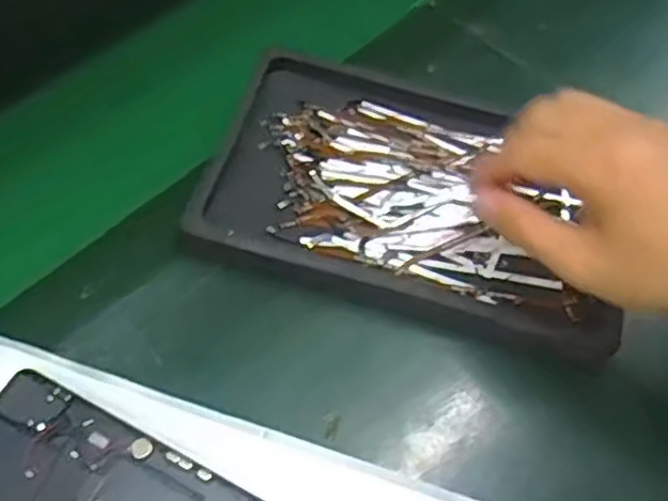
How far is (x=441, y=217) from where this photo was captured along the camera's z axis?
42.4 cm

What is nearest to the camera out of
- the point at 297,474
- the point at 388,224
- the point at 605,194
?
the point at 605,194

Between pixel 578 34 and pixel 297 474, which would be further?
pixel 578 34

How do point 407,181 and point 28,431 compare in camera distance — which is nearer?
point 28,431

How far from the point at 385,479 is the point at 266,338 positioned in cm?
10.1

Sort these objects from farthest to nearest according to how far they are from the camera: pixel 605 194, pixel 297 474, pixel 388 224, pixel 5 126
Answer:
pixel 5 126 → pixel 388 224 → pixel 297 474 → pixel 605 194

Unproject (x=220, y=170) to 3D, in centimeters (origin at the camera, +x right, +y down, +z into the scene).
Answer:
(-6.6, -4.7, 43.1)

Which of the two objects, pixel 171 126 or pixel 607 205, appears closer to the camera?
pixel 607 205

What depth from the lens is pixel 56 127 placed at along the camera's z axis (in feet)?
2.222

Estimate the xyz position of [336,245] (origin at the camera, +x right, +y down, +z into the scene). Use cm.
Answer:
(0.1, -0.3, 41.4)

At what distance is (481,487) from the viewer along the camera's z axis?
0.359m

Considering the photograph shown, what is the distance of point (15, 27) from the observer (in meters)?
0.660

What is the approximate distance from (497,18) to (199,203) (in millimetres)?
286

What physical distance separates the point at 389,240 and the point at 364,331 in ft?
0.177

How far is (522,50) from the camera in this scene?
0.539 meters

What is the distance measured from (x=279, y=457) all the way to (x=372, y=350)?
0.265 feet

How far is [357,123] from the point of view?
1.514ft

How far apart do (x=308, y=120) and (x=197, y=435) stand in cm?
20.5

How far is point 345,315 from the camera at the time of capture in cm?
41.2

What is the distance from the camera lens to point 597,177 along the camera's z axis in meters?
0.321

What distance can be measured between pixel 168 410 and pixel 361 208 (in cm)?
15.5

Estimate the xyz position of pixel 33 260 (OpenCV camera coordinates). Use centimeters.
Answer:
(-26.7, 0.9, 65.6)

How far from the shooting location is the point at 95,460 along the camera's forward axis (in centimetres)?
35.2
